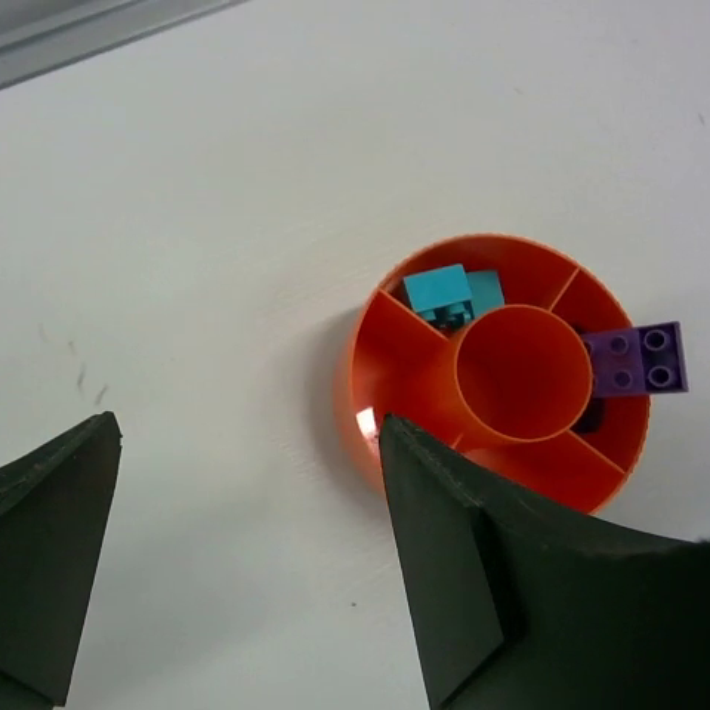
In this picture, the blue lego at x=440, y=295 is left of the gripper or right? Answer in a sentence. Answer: To line up with the blue lego at x=440, y=295, the gripper must shift right.
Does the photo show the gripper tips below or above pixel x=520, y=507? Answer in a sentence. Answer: The gripper tips appear above pixel x=520, y=507 in the photo.
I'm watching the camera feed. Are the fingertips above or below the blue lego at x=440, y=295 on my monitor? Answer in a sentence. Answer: In the photo, the fingertips are below the blue lego at x=440, y=295.
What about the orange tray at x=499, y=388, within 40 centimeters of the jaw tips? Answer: yep
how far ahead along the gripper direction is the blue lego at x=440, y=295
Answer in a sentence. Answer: The approach-axis offset between the TCP and the blue lego at x=440, y=295 is 12.8 centimeters.
